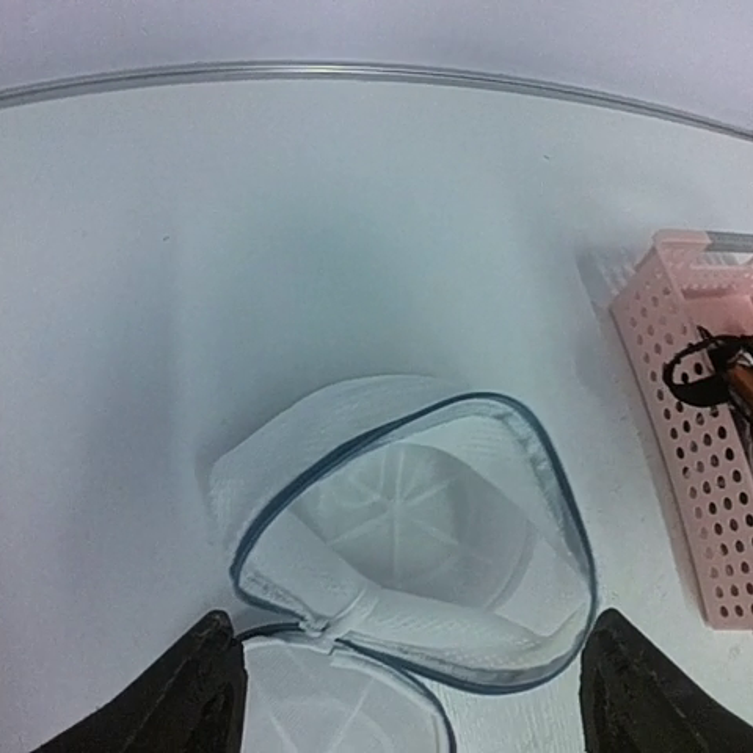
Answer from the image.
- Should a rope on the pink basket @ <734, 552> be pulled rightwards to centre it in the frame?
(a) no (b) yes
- (a) no
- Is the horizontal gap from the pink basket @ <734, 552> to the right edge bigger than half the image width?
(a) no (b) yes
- (a) no
